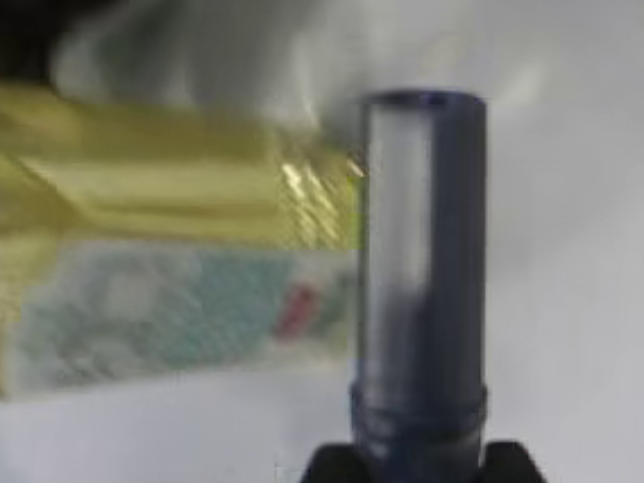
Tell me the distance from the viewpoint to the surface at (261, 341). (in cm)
31.0
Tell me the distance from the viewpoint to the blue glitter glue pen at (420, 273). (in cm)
10.1
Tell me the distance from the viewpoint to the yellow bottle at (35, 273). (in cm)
24.2
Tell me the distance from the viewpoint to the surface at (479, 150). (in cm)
10.1
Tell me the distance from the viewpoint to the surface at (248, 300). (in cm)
29.3
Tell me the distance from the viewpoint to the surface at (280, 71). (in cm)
36.3
